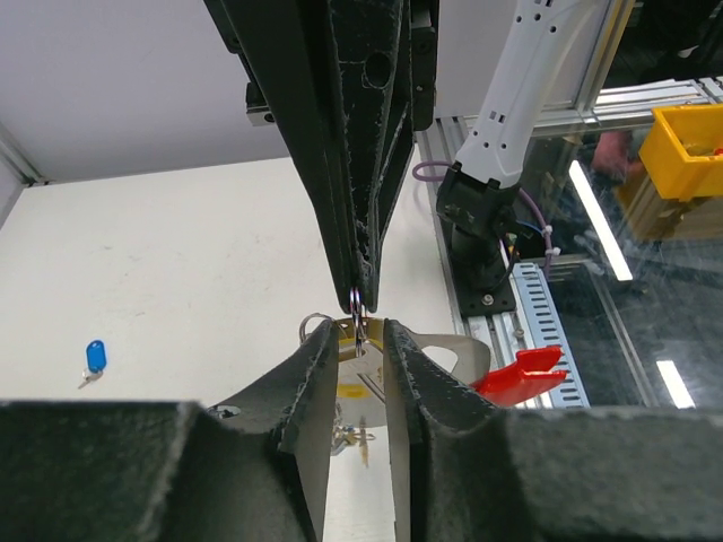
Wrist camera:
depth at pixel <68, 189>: 0.76m
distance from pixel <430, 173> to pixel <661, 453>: 0.70m
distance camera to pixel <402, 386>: 0.09m
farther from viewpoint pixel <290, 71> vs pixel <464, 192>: pixel <464, 192>
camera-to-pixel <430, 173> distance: 0.70m
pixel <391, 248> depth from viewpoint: 0.62m
